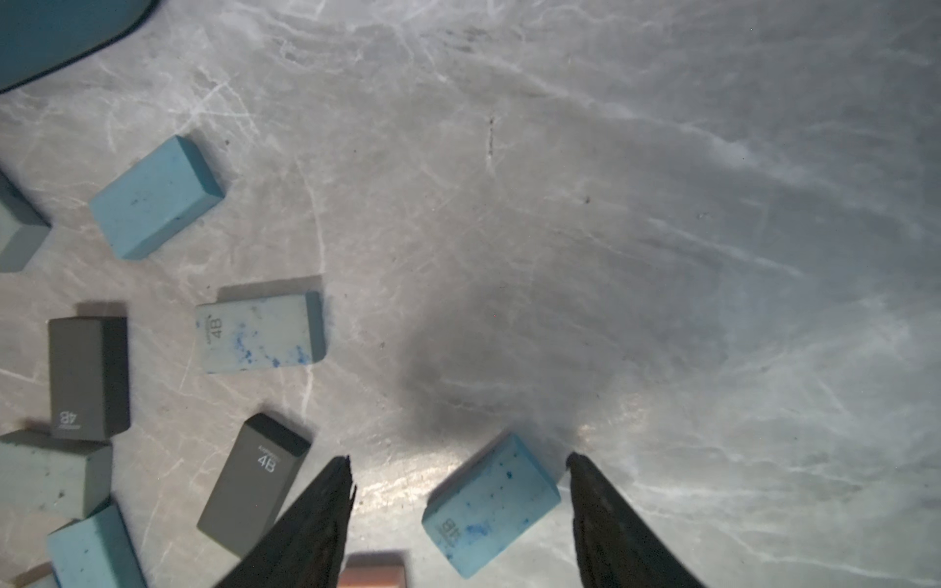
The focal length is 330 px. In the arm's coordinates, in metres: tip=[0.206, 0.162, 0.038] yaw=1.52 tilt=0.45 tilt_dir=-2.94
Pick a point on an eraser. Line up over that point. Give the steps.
Eraser: at (491, 504)
Where the gripper would land: (471, 429)
Error right in the picture ≈ 0.008 m
Error up in the picture ≈ -0.018 m
Picture right, in the arm's axes = (cos(yaw), sin(yaw)) = (cos(1.52), sin(1.52)) = (0.051, 0.999)
Picture up, in the arm's axes = (-sin(yaw), cos(yaw)) = (-0.999, 0.051)
Move = error right × picture right + error up × picture up = 0.008 × (0.051, 0.999) + (-0.018) × (-0.999, 0.051) = (0.018, 0.007) m
Target = tip + move = (0.206, 0.162) + (0.018, 0.007) = (0.224, 0.169) m
Distance to move = √(0.018² + 0.007²) = 0.019 m
Lined up before the move (within 0.02 m)? 0.019 < 0.02, so yes
